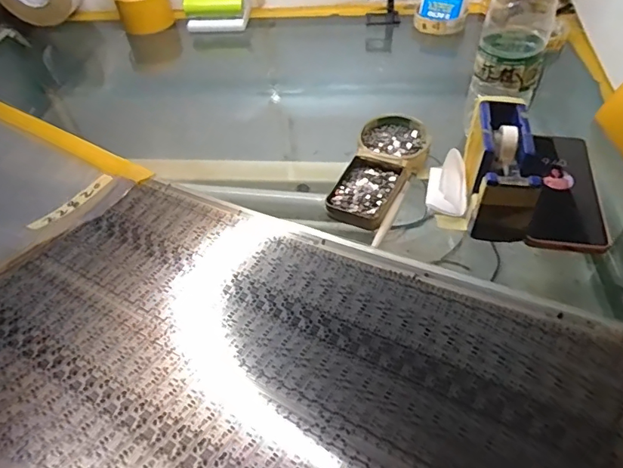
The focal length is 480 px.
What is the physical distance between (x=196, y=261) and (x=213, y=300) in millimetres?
52

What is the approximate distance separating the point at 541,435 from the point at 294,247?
245 millimetres

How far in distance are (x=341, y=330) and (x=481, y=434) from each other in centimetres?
12.7

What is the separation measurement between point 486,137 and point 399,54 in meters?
0.463

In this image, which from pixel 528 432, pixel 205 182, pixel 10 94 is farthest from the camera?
pixel 10 94

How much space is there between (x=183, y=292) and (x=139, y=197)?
0.479 feet

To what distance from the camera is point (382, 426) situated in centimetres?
35.0

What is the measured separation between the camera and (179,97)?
1.022 meters

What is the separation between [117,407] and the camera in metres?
0.355

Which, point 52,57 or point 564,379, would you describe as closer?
point 564,379

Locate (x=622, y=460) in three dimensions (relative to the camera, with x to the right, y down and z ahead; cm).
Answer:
(18.3, 13.4, 28.7)

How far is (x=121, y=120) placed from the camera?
3.449 feet

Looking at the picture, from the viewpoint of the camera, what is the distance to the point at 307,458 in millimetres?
332

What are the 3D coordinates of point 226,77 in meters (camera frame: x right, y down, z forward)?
(-0.175, -0.320, 0.986)

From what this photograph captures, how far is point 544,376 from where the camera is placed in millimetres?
324

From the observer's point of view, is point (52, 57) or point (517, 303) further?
point (52, 57)

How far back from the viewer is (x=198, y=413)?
0.354 meters

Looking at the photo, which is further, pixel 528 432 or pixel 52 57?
pixel 52 57

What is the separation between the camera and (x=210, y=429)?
34.5cm

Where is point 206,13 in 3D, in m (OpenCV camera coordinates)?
(-0.178, -0.372, 0.816)

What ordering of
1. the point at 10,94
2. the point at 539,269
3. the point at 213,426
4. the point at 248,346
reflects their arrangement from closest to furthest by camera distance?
the point at 213,426, the point at 248,346, the point at 539,269, the point at 10,94

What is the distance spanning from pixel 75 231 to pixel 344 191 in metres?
0.288

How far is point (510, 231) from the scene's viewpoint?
0.447 meters
